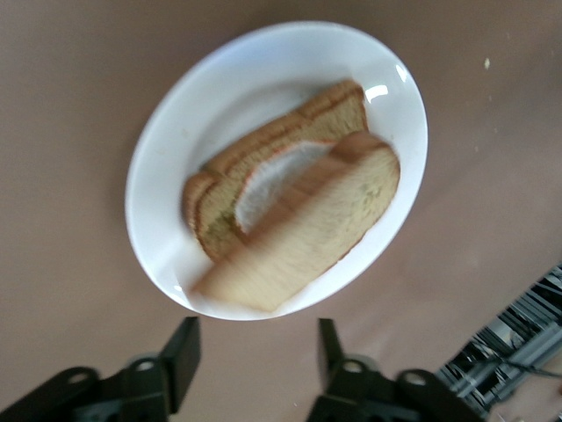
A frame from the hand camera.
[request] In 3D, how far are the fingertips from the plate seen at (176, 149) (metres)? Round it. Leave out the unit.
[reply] 0.12
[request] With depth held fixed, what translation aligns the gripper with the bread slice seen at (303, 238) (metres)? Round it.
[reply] right by 0.02; up by 0.04
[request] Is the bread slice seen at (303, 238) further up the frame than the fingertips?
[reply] yes
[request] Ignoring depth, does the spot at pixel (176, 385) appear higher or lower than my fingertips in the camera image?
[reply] lower
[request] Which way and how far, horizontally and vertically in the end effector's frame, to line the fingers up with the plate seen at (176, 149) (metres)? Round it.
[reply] left by 0.05; up by 0.09
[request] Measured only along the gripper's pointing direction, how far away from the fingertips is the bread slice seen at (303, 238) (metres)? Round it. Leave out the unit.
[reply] 0.04
